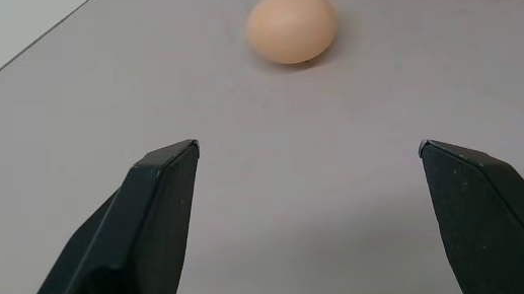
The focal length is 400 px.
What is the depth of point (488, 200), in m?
0.074
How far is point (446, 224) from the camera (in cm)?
9.2
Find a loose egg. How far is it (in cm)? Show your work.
Location: (293, 24)
Opposite edges: (245, 26), (337, 26)
Size in the image = 337 - 245 = 92 px
Physical size ~ 4.7 cm
Depth = focal length * physical size / size in the image = 400 * 4.7 / 92 = 20.4 cm
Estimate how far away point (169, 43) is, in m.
0.254
